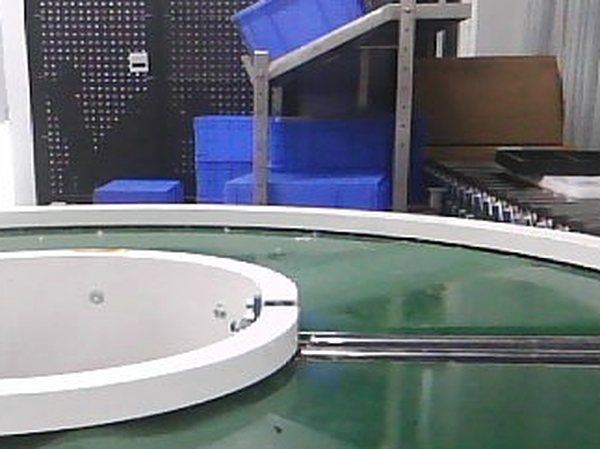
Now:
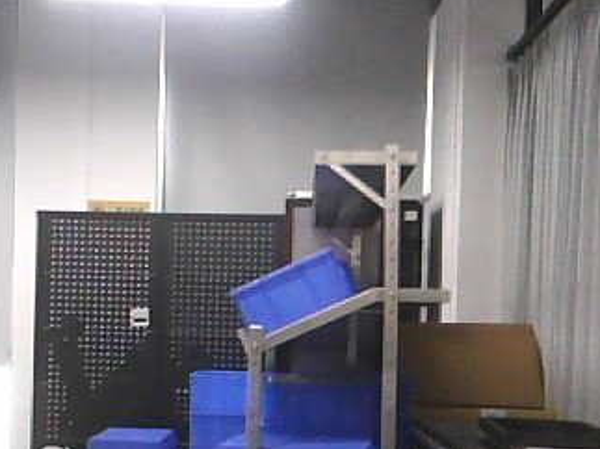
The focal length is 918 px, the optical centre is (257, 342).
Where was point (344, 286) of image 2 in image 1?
[356, 6]
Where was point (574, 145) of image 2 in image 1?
out of view
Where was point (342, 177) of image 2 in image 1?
out of view
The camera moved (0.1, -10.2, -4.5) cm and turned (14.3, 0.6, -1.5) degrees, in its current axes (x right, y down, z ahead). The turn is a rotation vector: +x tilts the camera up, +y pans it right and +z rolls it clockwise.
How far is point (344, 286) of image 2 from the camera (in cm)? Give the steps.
In image 1: (356, 6)
Lens distortion: small
With the camera's turn undone = (356, 6) rotated by (-14.3, -0.6, 1.5) degrees = (346, 251)
Shift in y = 251 - 286 = -35 px
Pixels from centre = 251 - 342 = -91 px
Depth = (focal length * move down - pixels from centre * move ahead) / shift = (918 * (-10.2) - (-91) * (-4.5)) / (-35) = (-9363.6 - 409.5) / (-35) = -9773.1 / (-35) = 279.2 cm
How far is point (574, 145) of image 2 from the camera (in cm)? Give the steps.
In image 1: out of view, so can't triangulate
Depth: about 373.2 cm
